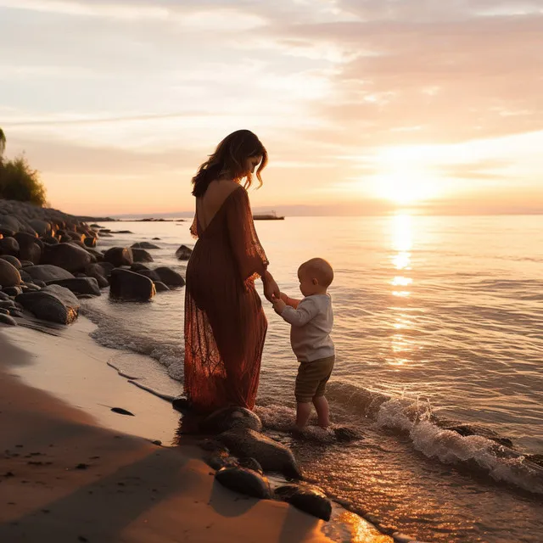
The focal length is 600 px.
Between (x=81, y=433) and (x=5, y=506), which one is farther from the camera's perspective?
(x=81, y=433)

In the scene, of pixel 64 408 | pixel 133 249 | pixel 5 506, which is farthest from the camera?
pixel 133 249

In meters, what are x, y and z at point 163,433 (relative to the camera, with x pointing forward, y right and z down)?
(4.93, -0.90, 1.34)

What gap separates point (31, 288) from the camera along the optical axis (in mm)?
11578

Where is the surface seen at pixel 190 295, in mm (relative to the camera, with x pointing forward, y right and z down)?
(5430, -739, 221)

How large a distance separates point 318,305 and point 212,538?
2625 millimetres

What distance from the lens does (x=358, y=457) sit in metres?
4.94

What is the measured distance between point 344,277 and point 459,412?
15.2m

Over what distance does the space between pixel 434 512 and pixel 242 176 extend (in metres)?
3.02

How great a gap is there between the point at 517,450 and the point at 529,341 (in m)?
5.40

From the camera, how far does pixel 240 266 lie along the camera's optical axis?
5.22 meters

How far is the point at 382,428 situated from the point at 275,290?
5.85 feet

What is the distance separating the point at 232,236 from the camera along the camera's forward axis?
5.17 m

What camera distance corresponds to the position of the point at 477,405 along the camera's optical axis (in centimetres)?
667

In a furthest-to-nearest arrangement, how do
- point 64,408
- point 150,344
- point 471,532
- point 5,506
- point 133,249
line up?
point 133,249 > point 150,344 > point 64,408 > point 471,532 > point 5,506

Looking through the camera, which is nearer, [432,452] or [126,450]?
[126,450]

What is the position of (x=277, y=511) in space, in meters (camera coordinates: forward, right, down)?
(3.54, 0.04, 1.42)

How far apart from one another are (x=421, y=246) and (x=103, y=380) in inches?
1586

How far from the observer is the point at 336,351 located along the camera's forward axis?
9.14m

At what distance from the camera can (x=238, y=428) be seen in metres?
4.86

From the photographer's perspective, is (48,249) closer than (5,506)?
No

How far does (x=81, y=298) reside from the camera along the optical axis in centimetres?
1335

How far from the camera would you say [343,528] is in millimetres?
3594
